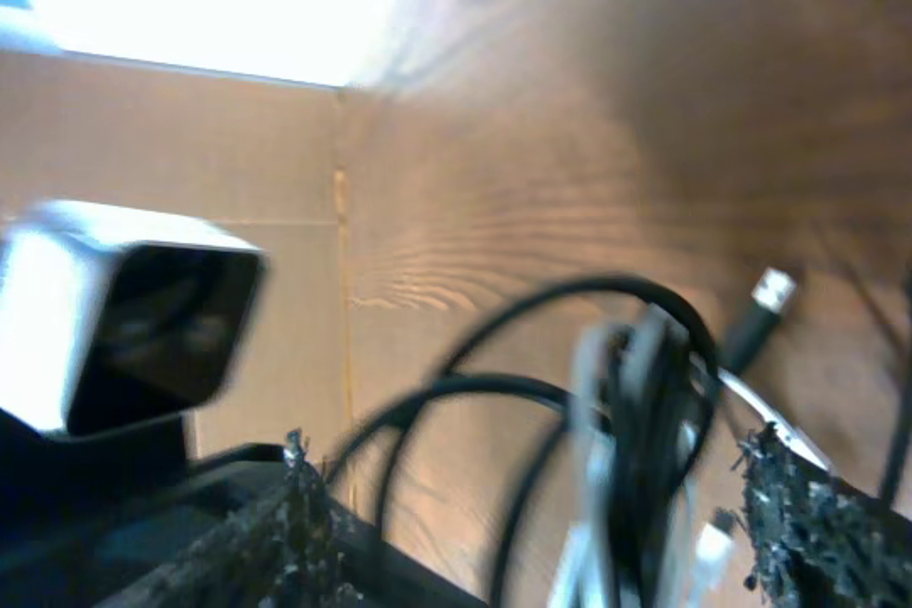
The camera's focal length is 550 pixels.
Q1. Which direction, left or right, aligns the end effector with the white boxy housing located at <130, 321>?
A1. Left for the white boxy housing located at <130, 321>.

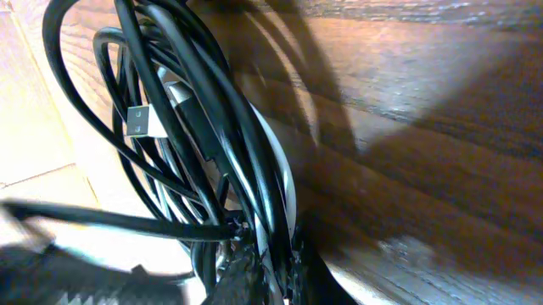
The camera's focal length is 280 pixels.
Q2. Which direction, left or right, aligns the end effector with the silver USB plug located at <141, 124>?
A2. Left for the silver USB plug located at <141, 124>.

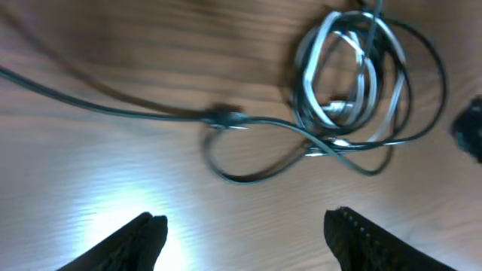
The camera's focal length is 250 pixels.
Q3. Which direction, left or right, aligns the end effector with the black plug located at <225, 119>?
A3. Left for the black plug located at <225, 119>.

